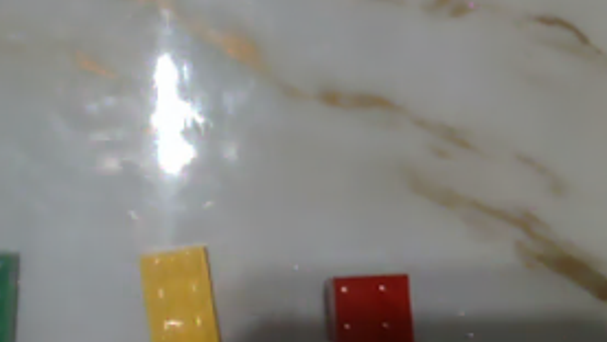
[request] what depth is point 459,123 at
In inches, please.
[reply] 9.7
[request] In this picture, how far from the camera is point 196,42 in inches?
[reply] 9.5
[request] For this image, determine the depth of point 509,77. In inches, please.
[reply] 9.8
